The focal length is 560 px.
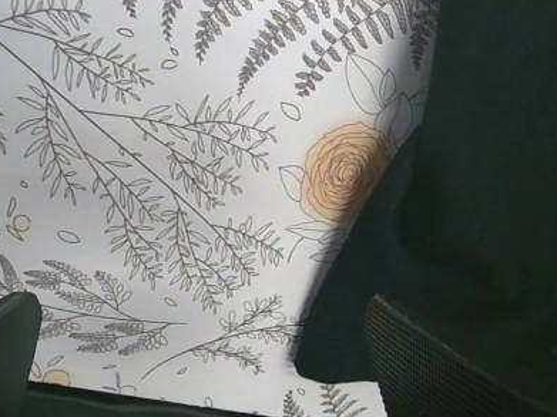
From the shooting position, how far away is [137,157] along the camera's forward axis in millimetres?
187

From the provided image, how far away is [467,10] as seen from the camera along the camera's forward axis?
8.01 inches

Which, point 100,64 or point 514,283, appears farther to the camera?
point 514,283

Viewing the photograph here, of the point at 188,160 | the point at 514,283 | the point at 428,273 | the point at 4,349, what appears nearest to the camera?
the point at 4,349

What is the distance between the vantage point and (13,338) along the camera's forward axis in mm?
125

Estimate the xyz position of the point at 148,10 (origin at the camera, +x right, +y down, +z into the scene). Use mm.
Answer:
(-40, -61, 172)

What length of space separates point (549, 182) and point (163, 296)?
0.167m

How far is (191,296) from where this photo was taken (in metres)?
0.213

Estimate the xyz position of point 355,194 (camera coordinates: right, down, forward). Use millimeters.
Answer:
(29, -5, 222)

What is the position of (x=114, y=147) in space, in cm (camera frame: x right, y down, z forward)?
(-5.5, -2.1, 18.3)

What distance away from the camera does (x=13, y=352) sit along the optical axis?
124 millimetres

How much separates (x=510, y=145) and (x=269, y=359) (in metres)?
0.130

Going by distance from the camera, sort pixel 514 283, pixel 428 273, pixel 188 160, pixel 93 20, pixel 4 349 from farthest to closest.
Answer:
pixel 514 283, pixel 428 273, pixel 188 160, pixel 93 20, pixel 4 349

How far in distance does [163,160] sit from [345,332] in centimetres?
10.8

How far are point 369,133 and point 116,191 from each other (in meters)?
0.096

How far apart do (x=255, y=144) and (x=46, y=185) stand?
0.074m

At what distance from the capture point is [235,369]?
0.233m

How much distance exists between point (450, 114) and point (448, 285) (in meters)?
0.075

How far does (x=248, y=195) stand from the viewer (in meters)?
0.207

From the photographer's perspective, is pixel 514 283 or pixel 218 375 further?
pixel 514 283

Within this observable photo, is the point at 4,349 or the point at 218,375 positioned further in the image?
the point at 218,375

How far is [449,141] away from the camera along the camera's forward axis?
22.4 cm

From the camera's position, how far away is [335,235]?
8.90 inches
